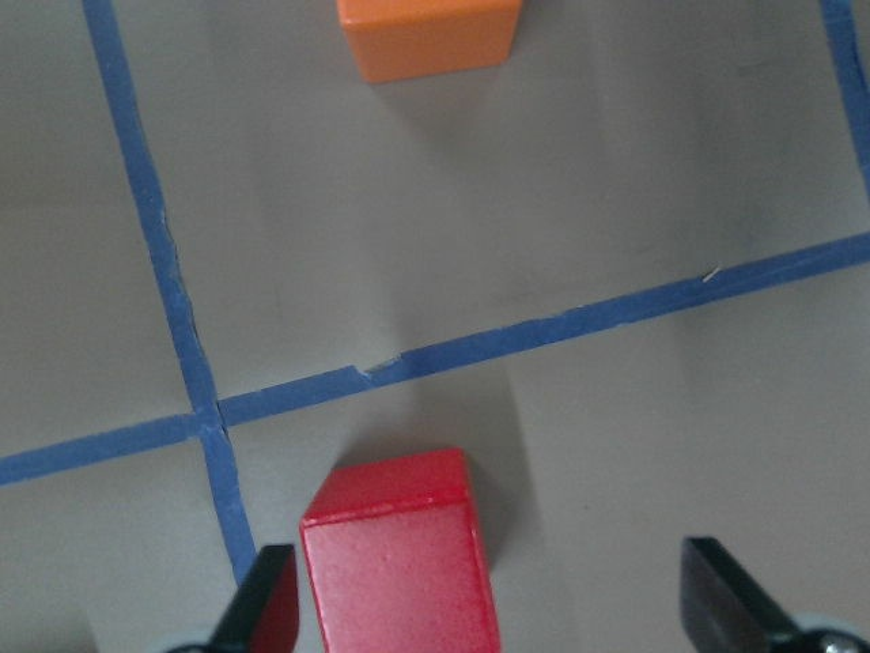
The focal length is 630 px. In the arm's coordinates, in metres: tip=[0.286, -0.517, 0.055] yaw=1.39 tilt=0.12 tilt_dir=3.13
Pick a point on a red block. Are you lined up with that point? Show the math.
Red block: pixel (393, 553)
Where the gripper would land: (482, 538)
Error right in the image: about -0.024 m
Error up in the image: about -0.003 m
Image right, in the arm's axes = (cos(yaw), sin(yaw)) = (cos(1.39), sin(1.39)) = (0.180, 0.984)
Image up, in the arm's axes = (-sin(yaw), cos(yaw)) = (-0.984, 0.180)
Move = error right * image right + error up * image up = -0.024 * (0.180, 0.984) + (-0.003) * (-0.984, 0.180) = (-0.001, -0.024) m
Target = tip + move = (0.286, -0.517) + (-0.001, -0.024) = (0.285, -0.541) m
Length of the move = sqrt((-0.001)^2 + (-0.024)^2) = 0.024 m
Lined up (within 0.02 m)? 0.024 >= 0.02, so no
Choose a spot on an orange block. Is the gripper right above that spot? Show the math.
Orange block: pixel (427, 34)
Where the gripper would land: (482, 538)
Error right in the image: about -0.011 m
Error up in the image: about 0.140 m
Image right, in the arm's axes = (cos(yaw), sin(yaw)) = (cos(1.39), sin(1.39)) = (0.180, 0.984)
Image up, in the arm's axes = (-sin(yaw), cos(yaw)) = (-0.984, 0.180)
Move = error right * image right + error up * image up = -0.011 * (0.180, 0.984) + 0.140 * (-0.984, 0.180) = (-0.140, 0.014) m
Target = tip + move = (0.286, -0.517) + (-0.140, 0.014) = (0.146, -0.503) m
Length of the move = sqrt((-0.140)^2 + 0.014^2) = 0.141 m
Lined up (within 0.02 m)? 0.141 >= 0.02, so no
